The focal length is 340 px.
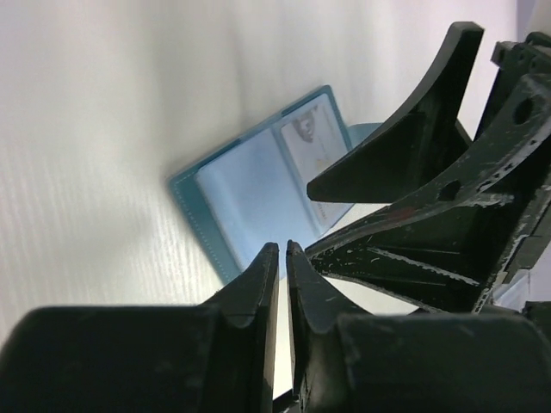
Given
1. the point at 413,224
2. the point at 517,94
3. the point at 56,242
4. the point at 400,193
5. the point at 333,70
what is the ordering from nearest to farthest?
the point at 517,94 → the point at 413,224 → the point at 56,242 → the point at 400,193 → the point at 333,70

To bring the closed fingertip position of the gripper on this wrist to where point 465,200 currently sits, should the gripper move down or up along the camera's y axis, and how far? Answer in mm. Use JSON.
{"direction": "up", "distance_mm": 22}

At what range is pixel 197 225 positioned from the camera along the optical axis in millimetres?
204

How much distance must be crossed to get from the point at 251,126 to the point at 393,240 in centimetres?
12.8

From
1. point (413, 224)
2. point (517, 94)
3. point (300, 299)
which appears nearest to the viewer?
point (300, 299)

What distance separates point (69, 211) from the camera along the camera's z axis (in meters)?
0.165

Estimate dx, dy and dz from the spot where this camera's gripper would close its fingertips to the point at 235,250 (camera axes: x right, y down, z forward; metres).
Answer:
(-0.030, 0.009, 0.068)

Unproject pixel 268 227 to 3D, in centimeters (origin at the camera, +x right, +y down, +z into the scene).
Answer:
(-0.8, 1.4, 23.2)

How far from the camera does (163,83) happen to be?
191 millimetres

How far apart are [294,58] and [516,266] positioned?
0.197 m

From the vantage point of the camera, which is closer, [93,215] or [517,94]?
[517,94]

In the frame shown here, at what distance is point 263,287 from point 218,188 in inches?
4.81

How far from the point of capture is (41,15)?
0.505ft

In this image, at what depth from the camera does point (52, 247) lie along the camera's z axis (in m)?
0.161

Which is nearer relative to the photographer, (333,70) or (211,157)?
(211,157)

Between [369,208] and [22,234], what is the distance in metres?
0.262

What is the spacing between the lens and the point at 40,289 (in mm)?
158

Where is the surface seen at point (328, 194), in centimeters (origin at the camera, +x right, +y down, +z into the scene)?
(3.0, -0.8, 21.2)

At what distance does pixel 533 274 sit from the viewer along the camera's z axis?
0.652 meters

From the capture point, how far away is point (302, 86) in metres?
0.257

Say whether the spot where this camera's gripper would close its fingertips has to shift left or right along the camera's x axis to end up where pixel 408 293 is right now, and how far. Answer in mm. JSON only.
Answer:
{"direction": "right", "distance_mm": 60}

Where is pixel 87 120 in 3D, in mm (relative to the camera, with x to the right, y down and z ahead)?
(-97, -44, 168)

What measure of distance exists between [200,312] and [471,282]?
139 millimetres

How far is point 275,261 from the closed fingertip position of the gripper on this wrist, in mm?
28

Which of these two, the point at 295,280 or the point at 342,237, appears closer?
the point at 295,280

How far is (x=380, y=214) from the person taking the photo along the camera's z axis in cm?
14.4
